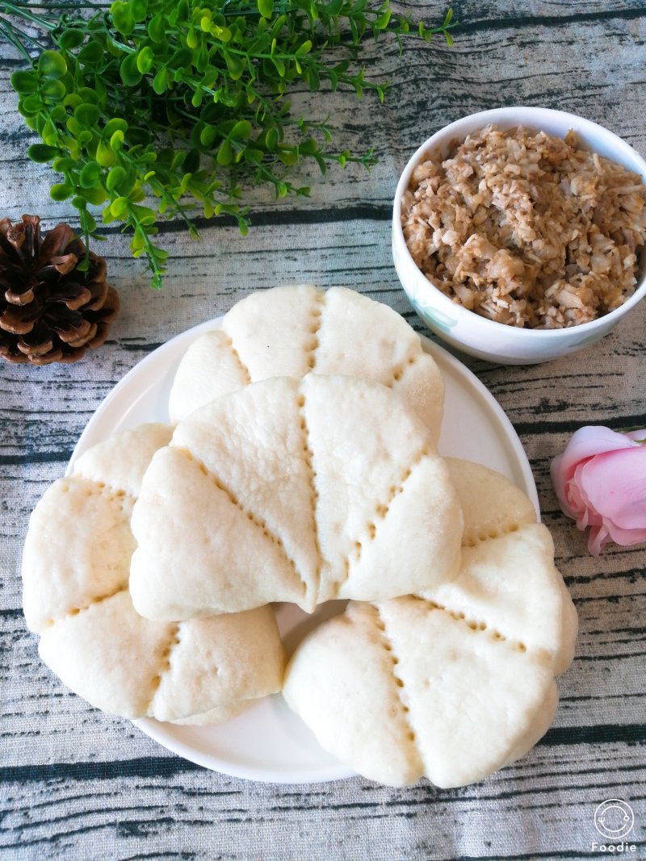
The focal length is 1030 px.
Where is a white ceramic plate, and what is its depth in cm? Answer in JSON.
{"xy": [272, 717], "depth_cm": 43.4}
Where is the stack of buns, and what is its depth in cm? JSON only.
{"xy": [307, 535], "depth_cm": 40.1}
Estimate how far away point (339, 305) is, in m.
0.45
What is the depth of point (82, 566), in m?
0.41
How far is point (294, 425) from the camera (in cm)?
40.6
